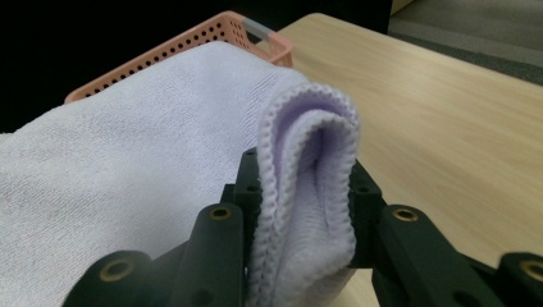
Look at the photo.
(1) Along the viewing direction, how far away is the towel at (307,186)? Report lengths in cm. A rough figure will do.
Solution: It's about 9 cm away.
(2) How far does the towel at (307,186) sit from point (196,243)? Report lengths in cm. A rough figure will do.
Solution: It's about 4 cm.
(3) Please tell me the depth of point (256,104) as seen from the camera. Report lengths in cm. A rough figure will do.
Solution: 16 cm.
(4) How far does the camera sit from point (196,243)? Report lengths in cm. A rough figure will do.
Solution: 6 cm from the camera.
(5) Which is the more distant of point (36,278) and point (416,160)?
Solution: The more distant is point (416,160).
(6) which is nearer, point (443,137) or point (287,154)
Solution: Point (287,154) is closer to the camera.
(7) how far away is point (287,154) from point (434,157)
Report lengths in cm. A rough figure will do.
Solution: Straight line: 26 cm.
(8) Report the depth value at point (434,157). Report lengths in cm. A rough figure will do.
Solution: Around 28 cm.
